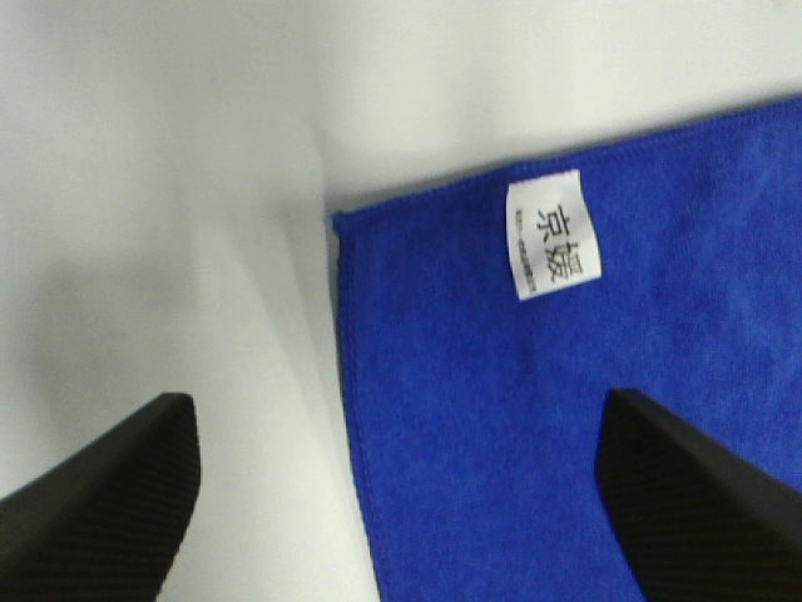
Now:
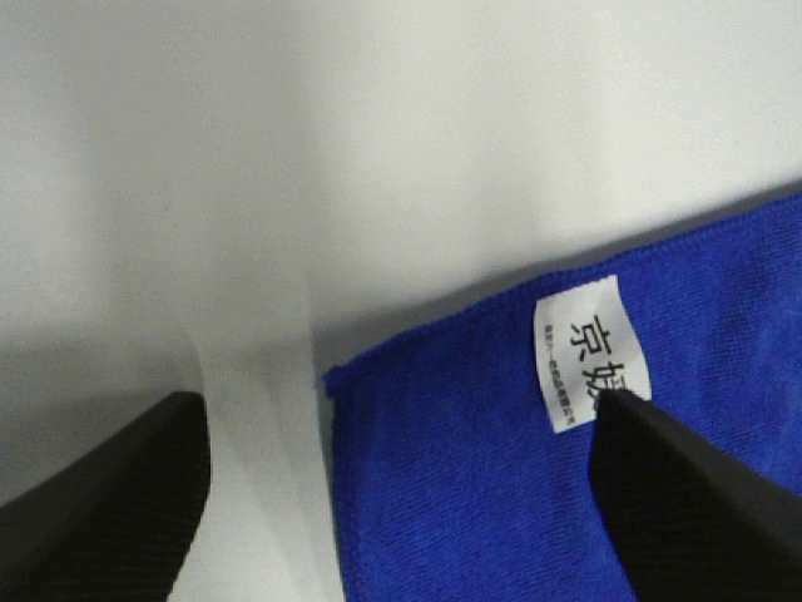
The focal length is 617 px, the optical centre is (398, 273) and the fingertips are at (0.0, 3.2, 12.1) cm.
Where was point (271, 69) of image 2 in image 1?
out of view
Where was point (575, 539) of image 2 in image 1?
[536, 396]
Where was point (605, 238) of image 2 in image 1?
[572, 138]
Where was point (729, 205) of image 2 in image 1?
[683, 119]
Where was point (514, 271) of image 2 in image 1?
[490, 158]
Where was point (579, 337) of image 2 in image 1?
[545, 222]
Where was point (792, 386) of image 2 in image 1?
[733, 286]
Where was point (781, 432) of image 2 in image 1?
[722, 325]
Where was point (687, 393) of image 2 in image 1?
[638, 282]
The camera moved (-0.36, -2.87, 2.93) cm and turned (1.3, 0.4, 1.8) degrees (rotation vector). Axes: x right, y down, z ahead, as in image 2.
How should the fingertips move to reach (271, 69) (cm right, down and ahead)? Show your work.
Match in image 1: out of view, so can't triangulate
Estimated depth ≈ 12.6 cm
Right of the camera = (x − centre x) × depth / focal length = (271 − 398) × 12.6 / 617 = -2.6 cm
Down from the camera = (y − centre y) × depth / focal length = (69 − 273) × 12.6 / 617 = -4.2 cm
From the fingertips = (right, down, depth) − fingertips = (-2.6, -4.2, 12.6) − (0.0, 3.2, 12.1) = (-2.6, -7.4, 0.5) cm
Between the fingers? no
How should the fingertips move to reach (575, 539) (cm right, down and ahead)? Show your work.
Match in image 1: (536, 396)
Lens distortion: small
Corrected for the turn = (536, 396) rotated by (-1.3, -0.4, -1.8) degrees = (536, 406)
Shift in y = 406 − 539 = -133 px
Pixels from centre = 406 − 273 = 133 px
Depth = (focal length × move down − pixels from centre × move ahead) / shift = (617 × (-2.87) − 133 × 2.93) / (-133) = (-1770.79 − 389.69) / (-133) = -2160.48 / (-133) = 16.2 cm
Right of the camera = (x − centre x) × depth / focal length = (575 − 398) × 16.2 / 617 = 4.6 cm
Down from the camera = (y − centre y) × depth / focal length = (539 − 273) × 16.2 / 617 = 7.0 cm
From the fingertips = (right, down, depth) − fingertips = (4.6, 7.0, 16.2) − (0.0, 3.2, 12.1) = (4.6, 3.8, 4.1) cm
Between the fingers? no
